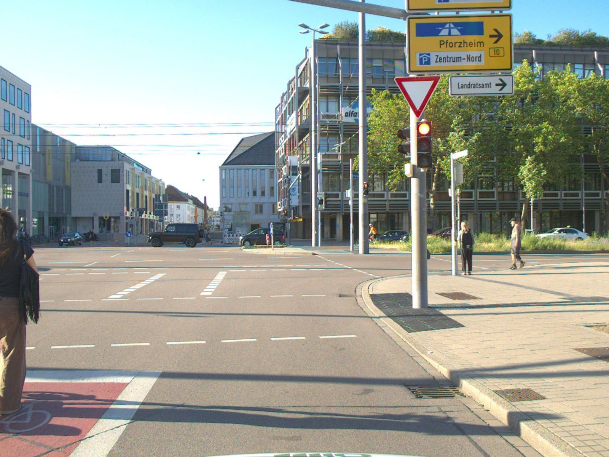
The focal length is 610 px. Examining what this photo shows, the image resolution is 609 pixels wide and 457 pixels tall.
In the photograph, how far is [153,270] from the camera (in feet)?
65.8

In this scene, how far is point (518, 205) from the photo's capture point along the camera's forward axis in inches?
2716

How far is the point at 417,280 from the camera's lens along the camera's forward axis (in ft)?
53.7

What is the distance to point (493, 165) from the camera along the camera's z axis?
198 feet

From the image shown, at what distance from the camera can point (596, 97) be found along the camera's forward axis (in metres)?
56.1

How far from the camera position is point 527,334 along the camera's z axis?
822cm

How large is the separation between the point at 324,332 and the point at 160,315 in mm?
2983

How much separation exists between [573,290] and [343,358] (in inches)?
327

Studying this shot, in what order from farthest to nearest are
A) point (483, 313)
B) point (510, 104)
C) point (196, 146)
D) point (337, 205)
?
point (337, 205), point (510, 104), point (196, 146), point (483, 313)

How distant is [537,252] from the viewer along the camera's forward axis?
30187mm

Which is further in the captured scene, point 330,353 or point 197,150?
point 197,150

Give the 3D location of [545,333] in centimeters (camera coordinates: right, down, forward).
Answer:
(322, 134, 831)

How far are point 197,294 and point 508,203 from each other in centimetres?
6104

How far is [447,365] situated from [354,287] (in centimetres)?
820

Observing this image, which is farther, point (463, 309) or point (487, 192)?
point (487, 192)

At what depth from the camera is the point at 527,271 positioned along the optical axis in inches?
765

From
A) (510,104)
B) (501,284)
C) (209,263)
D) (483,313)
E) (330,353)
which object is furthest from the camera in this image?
(510,104)

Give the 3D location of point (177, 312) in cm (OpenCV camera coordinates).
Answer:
(-221, 139, 1067)

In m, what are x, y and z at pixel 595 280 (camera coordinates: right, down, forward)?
(7.22, 1.24, 15.43)

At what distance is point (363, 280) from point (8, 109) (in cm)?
7362

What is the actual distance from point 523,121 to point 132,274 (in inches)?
1919

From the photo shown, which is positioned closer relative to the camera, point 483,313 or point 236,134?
point 483,313

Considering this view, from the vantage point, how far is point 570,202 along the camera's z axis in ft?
229
